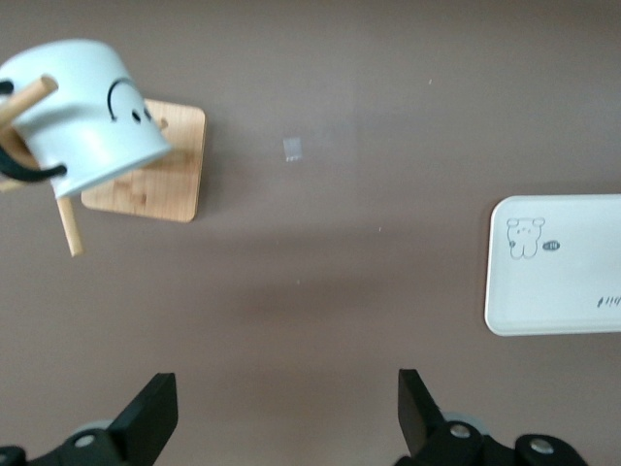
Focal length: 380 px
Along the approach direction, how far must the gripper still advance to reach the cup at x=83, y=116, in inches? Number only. 3.9
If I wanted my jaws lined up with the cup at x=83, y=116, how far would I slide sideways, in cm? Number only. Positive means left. 14.6
